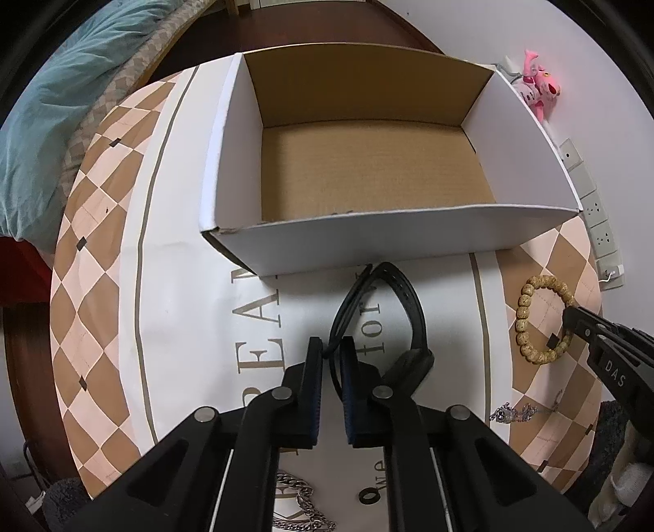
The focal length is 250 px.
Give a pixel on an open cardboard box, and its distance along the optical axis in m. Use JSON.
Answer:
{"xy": [368, 242], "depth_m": 0.099}

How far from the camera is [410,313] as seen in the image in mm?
131

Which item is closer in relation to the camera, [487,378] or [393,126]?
[487,378]

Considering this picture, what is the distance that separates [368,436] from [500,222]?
0.334 ft

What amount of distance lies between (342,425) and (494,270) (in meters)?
0.136

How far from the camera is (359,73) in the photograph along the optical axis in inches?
5.12

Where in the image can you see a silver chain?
(306, 507)

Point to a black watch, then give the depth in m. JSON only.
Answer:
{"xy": [417, 327], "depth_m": 0.127}

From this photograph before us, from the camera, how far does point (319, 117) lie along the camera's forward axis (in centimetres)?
16.3

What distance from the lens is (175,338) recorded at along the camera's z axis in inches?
4.97

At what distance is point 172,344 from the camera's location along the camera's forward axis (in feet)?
0.411

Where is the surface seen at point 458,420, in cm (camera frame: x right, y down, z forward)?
(4.0, 4.3, 6.1)

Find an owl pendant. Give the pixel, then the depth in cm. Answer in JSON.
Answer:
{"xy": [515, 413], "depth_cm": 12.1}

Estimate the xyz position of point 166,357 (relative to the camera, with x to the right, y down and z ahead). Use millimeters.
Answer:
(-98, 48, 123)

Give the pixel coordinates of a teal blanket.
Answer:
(61, 123)

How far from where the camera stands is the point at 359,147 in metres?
0.156

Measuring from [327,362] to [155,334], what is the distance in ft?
0.350

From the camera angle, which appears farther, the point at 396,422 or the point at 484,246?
the point at 484,246

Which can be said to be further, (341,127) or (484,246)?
(341,127)

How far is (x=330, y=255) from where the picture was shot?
0.363 feet

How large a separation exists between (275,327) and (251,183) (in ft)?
0.256

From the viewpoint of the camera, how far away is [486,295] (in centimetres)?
13.8
